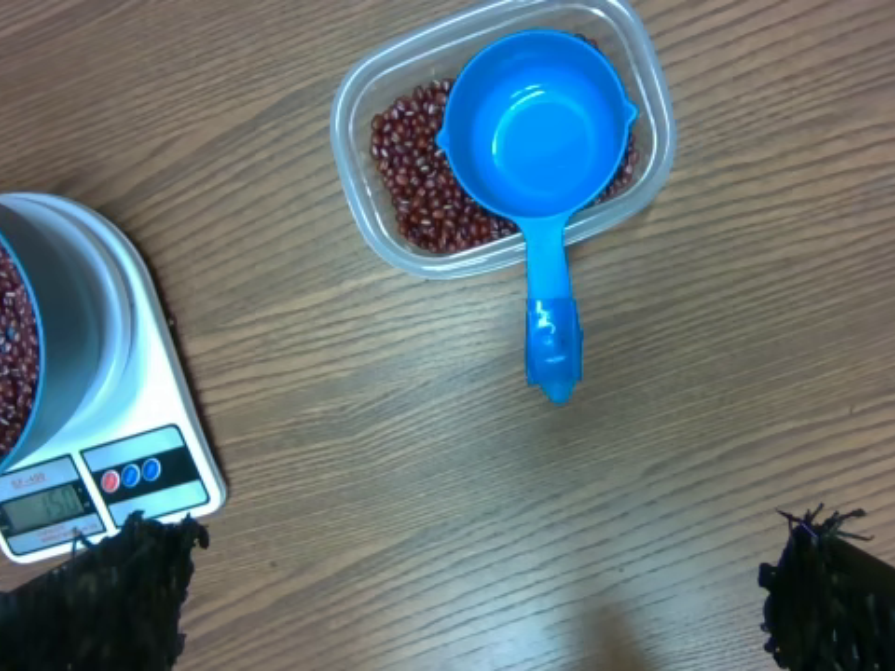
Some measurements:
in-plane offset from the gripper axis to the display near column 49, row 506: 28.1 cm to the left, then 18.7 cm down.
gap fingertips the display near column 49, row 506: 40.6 cm.
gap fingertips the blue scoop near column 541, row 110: 27.5 cm.
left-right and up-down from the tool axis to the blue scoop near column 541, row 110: 2.6 cm to the right, then 4.5 cm up.
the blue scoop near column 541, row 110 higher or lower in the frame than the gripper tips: Higher.
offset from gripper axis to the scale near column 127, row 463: 22.5 cm to the left, then 15.7 cm down.
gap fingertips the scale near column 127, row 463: 35.9 cm.
